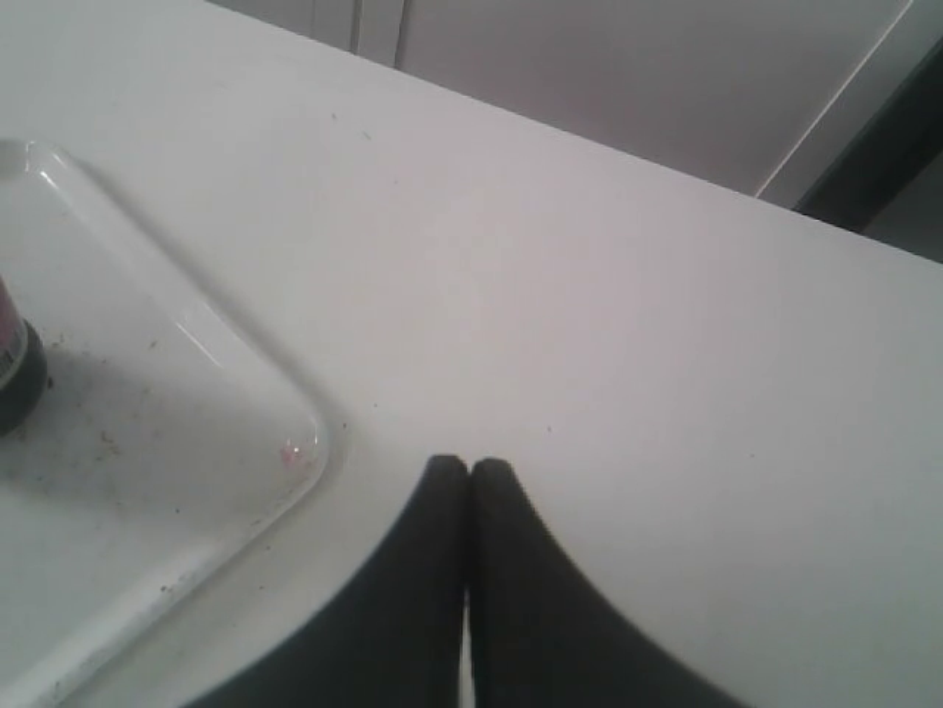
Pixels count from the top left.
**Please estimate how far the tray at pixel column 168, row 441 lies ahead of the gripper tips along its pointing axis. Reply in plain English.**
Still 188 millimetres.

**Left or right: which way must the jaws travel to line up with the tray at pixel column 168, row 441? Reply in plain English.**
Going by the photo, left.

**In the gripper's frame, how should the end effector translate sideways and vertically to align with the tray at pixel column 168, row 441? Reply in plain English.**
The gripper should go 132 millimetres to the left and 92 millimetres down.

